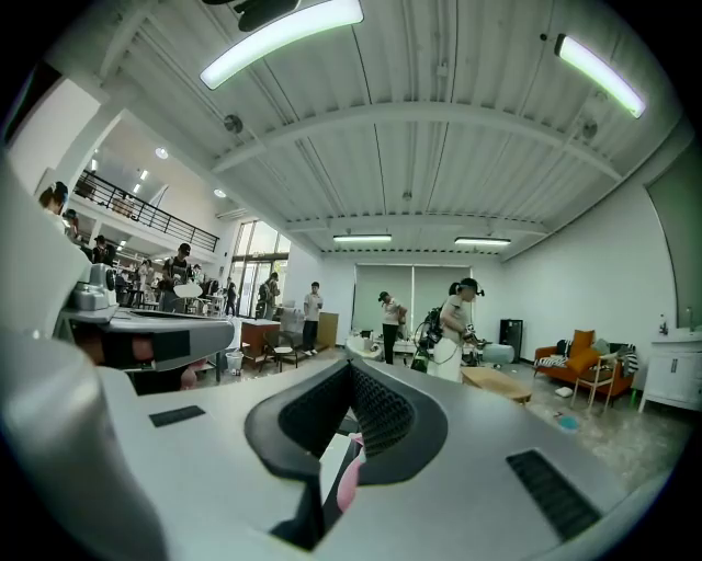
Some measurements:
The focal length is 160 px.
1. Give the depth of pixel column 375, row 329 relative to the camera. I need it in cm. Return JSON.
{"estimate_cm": 465.6}
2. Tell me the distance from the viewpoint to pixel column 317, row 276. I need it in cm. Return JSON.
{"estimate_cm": 513.5}
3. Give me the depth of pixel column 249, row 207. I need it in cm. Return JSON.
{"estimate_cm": 242.1}
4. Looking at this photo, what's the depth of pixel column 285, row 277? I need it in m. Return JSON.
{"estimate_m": 5.337}
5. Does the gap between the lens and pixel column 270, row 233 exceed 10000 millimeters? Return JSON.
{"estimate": false}
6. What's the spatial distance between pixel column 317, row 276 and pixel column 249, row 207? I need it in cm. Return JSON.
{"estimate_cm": 301.3}
